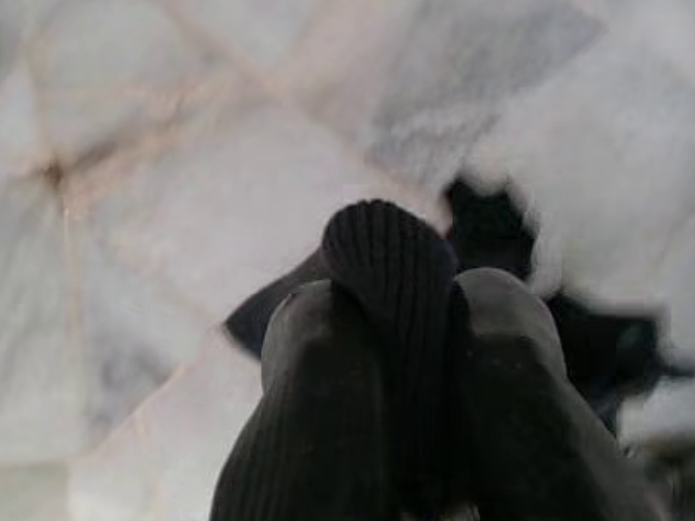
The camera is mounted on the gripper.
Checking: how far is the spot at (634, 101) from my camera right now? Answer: 64.8cm
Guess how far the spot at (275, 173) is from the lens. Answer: 69.6cm
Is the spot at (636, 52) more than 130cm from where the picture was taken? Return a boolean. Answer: false
